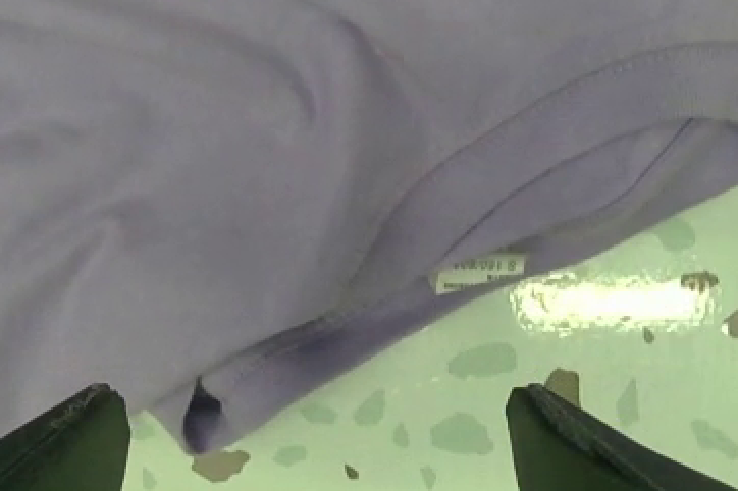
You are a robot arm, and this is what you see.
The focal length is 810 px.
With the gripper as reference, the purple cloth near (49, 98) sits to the left.
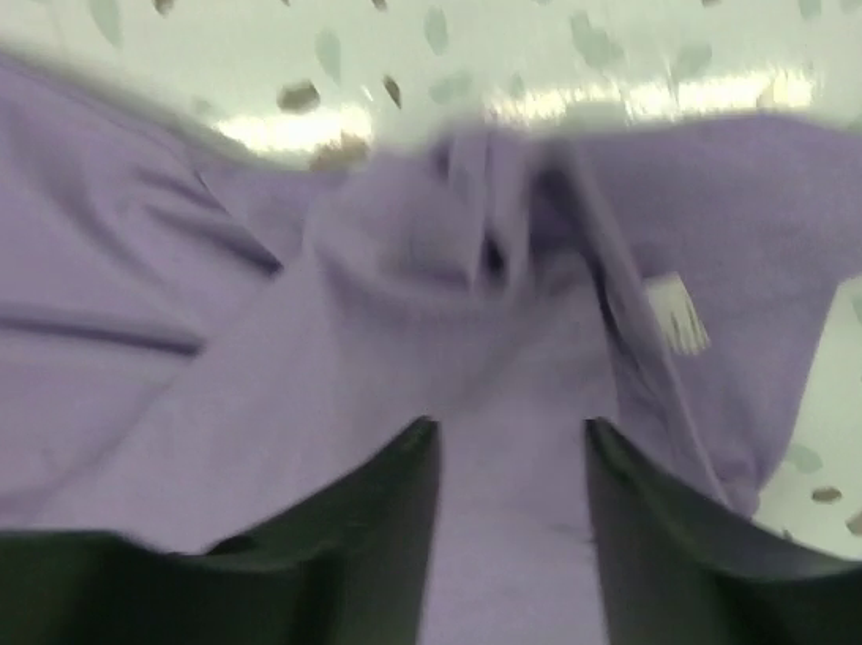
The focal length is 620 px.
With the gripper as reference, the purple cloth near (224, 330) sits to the left.
